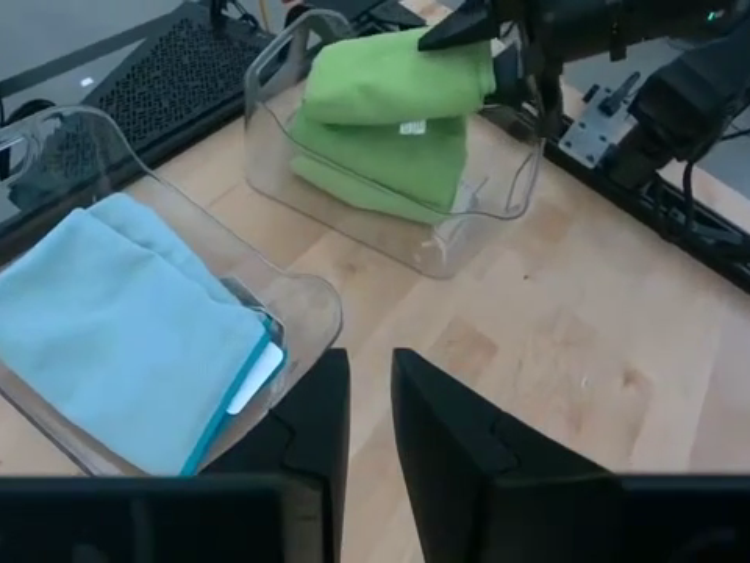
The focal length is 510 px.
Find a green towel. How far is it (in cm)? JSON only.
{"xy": [378, 83], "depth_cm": 42.4}
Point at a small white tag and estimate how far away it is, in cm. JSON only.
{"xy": [413, 127], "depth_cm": 44.8}
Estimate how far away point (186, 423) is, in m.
0.304
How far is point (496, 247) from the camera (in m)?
0.523
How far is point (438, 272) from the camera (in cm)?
48.8
